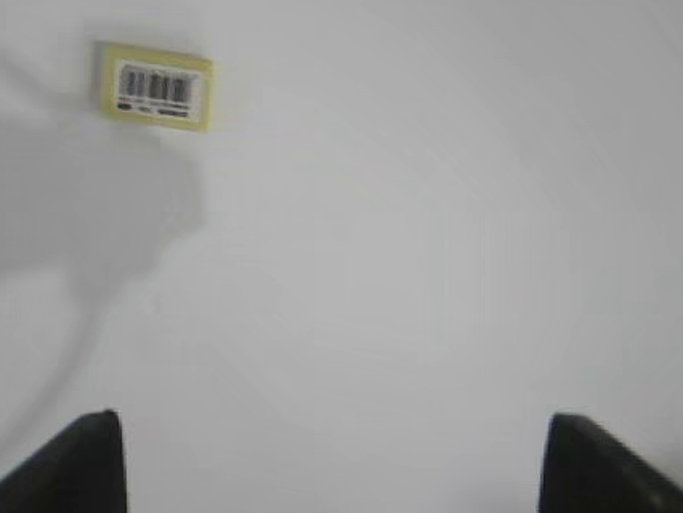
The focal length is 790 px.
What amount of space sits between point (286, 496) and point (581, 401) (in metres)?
0.110

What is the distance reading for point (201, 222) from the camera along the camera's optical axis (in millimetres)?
253

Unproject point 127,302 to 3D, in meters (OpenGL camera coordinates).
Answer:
(-0.069, -0.015, -0.252)

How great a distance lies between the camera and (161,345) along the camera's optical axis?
25.6cm

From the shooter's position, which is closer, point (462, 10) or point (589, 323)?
point (462, 10)

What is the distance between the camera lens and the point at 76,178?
0.244 meters

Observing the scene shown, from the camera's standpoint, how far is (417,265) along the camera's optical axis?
0.267 metres

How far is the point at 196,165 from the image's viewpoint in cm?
25.0

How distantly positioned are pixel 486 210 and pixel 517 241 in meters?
0.015

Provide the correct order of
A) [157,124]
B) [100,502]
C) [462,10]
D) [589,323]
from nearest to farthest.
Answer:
[100,502] < [157,124] < [462,10] < [589,323]

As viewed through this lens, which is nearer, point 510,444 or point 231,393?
point 231,393

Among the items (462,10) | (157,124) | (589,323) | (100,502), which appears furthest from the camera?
(589,323)

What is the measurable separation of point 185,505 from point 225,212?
0.329 ft

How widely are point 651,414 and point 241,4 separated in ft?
0.664

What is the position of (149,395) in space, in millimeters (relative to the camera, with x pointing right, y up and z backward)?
(-63, -46, -257)

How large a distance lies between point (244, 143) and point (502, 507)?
0.158m

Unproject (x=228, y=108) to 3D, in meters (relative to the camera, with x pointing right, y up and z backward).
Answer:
(-0.036, 0.047, -0.249)

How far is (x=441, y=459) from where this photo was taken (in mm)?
279

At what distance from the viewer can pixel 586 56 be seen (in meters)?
0.267

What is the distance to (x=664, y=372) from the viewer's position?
0.289 m

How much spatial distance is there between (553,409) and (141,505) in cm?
14.7

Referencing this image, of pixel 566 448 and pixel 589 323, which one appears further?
pixel 589 323

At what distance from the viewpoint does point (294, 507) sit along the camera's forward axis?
27.2 centimetres
